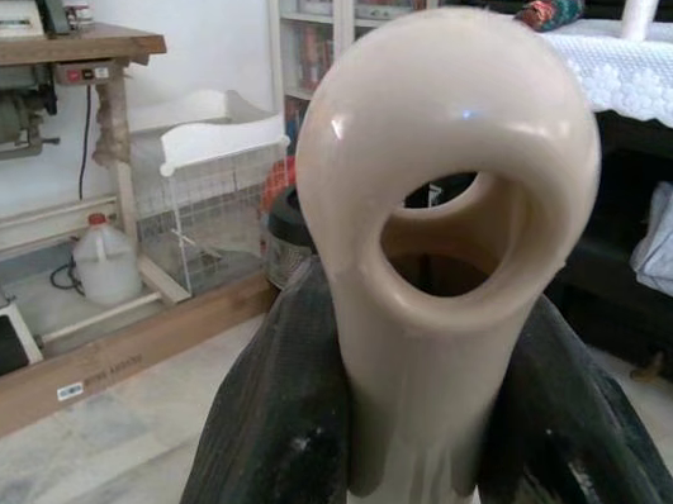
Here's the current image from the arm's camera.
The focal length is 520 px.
Operator: How far does point (36, 62) lie from the point of view of this shot in metres? Answer in a sentence.
Robot: I'd say 0.965 metres.
Operator: Looking at this photo, what's the depth of point (138, 236) in metres? Tell me briefly.
Robot: Depth: 1.501 metres.
Operator: Say whether point (122, 132) sits closer to the lens than point (93, 413) does.
Robot: no
Operator: What depth does the camera see point (271, 231) at in metres? Tell me briefly.
Robot: Estimated at 1.048 metres.
Operator: Where along the depth axis is point (327, 336), counting from the camera in metres? Tell me briefly.
Robot: About 0.067 metres from the camera.
Operator: depth of point (105, 424)
I need it in metres. Tell me briefly.
Robot: Around 1.040 metres.
